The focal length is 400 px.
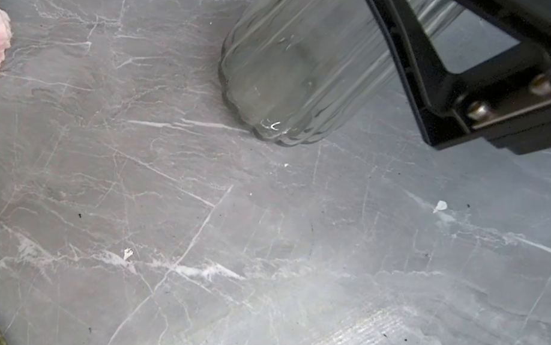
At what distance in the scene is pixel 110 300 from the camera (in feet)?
0.858

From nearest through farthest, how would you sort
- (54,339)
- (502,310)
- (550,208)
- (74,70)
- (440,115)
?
(440,115)
(54,339)
(74,70)
(502,310)
(550,208)

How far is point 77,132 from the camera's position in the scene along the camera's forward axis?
0.270 m

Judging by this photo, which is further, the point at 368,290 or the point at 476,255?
the point at 476,255

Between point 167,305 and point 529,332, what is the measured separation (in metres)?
0.279

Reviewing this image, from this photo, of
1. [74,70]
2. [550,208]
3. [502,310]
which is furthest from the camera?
[550,208]

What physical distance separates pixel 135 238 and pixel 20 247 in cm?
8.1

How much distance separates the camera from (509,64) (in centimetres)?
16.1

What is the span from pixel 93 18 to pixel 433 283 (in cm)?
32.5

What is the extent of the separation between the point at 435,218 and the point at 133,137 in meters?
0.245

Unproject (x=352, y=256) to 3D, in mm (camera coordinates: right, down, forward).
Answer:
(52, 59, 338)

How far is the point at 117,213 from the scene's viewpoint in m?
0.273

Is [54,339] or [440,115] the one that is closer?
[440,115]

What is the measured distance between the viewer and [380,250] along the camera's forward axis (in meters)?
0.348

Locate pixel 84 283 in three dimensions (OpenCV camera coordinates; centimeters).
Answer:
(-13.0, 7.3, 25.6)

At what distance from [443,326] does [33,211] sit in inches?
12.36

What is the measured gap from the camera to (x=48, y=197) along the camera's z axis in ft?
0.838

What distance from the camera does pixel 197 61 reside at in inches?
12.49

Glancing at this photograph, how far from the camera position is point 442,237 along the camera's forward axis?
37.0cm

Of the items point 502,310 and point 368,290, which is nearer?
point 368,290

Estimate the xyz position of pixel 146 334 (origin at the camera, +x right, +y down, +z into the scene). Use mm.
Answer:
(-88, 105, 267)

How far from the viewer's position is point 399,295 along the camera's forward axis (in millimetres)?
347

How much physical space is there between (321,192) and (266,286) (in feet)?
0.268
